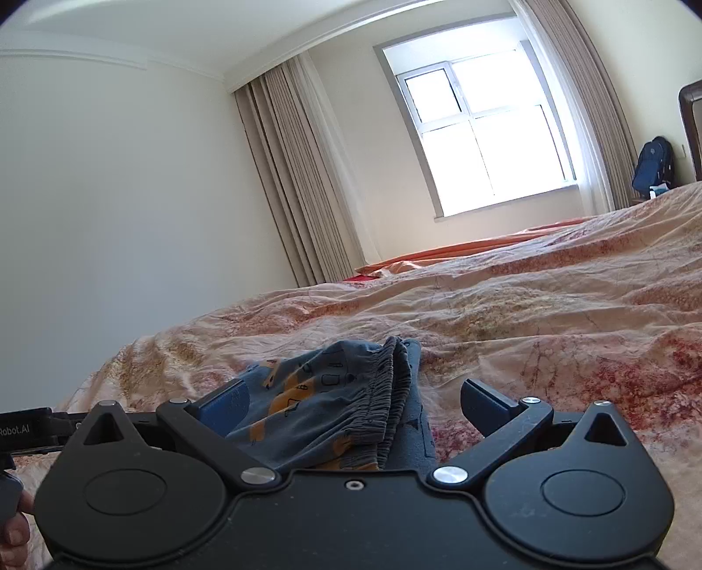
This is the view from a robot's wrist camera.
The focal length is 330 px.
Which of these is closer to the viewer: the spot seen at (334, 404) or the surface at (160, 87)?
Between the spot seen at (334, 404) and the surface at (160, 87), the one more in the foreground is the spot seen at (334, 404).
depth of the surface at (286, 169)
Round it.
The camera sees the surface at (286, 169) at a depth of 9 feet.
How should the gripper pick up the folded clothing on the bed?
Pinch the fabric firmly, then lift
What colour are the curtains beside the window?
Beige, with sheer white ones
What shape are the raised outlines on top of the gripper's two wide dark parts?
They are oval.
